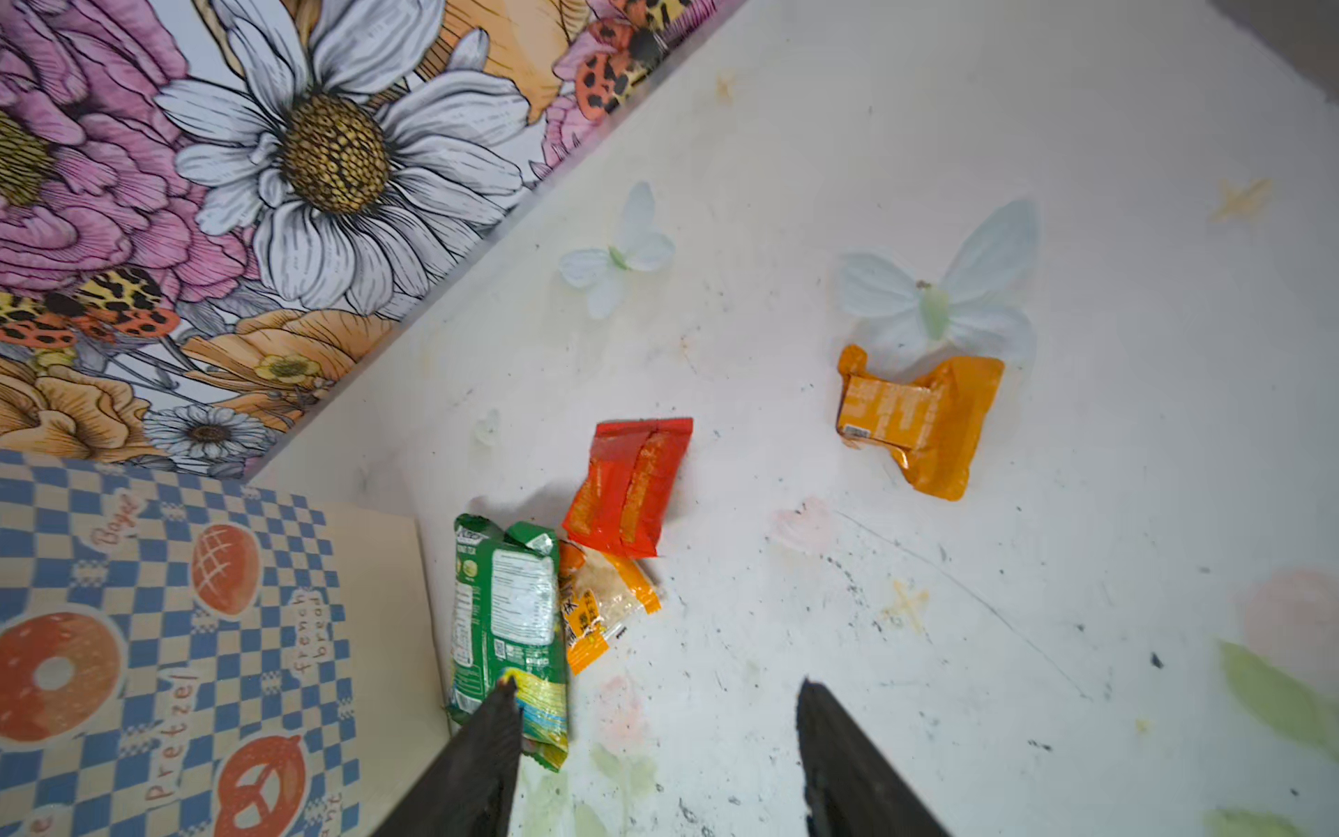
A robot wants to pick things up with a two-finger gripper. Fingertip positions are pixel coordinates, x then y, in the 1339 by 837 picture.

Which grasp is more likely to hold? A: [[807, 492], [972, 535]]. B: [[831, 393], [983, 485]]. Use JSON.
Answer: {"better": "B", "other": "misses"}

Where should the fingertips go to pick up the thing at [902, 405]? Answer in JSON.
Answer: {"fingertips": [[831, 432], [1014, 396]]}

